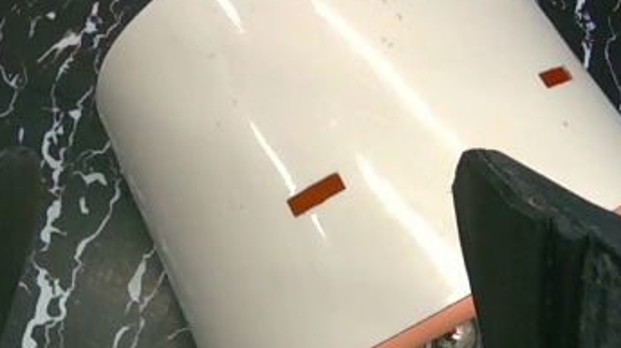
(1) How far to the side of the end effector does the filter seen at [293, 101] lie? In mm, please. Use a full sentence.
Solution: Compared with the fingertips, the filter seen at [293, 101] sits off to the side by 13 millimetres right.
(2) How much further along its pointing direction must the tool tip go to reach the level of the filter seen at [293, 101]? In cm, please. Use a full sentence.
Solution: Along where the gripper points, the separation between its tips and the filter seen at [293, 101] is 8.5 centimetres.
